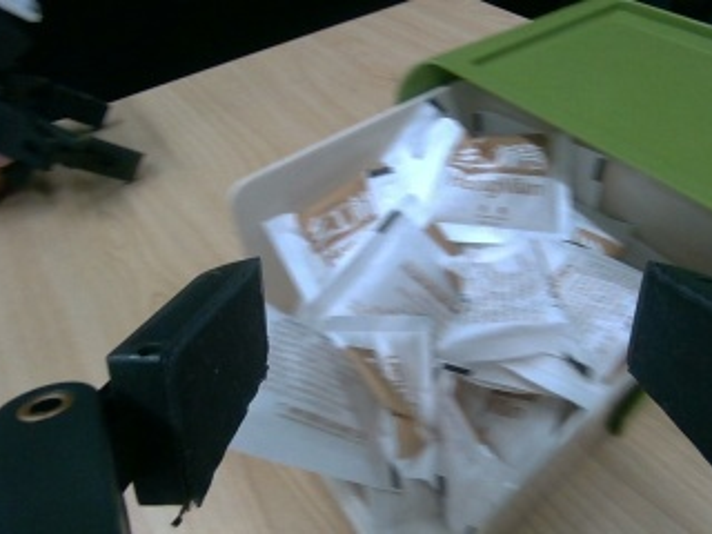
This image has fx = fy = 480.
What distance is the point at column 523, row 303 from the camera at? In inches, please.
Approximately 5.5 inches
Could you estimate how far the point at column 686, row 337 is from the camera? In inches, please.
Approximately 3.0 inches
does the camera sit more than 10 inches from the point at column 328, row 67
Yes
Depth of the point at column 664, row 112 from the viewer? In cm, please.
Approximately 16.9 centimetres
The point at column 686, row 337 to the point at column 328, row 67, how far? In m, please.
Approximately 0.470 metres
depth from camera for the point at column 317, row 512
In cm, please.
Approximately 20.7 centimetres
